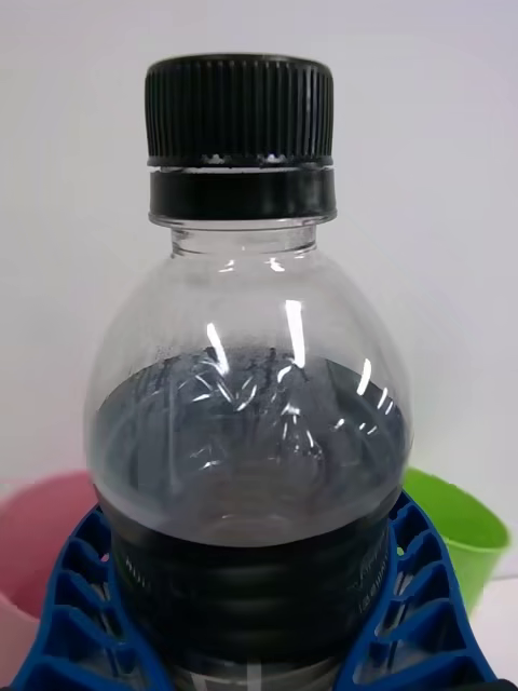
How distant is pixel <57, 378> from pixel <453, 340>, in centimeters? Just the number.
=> 45.3
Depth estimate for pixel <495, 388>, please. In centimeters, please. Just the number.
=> 58.9
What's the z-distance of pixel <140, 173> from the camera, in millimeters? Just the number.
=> 352
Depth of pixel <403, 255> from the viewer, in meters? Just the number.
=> 0.467
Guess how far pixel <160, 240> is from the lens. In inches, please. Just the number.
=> 14.6
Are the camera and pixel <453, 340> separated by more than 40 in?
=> No
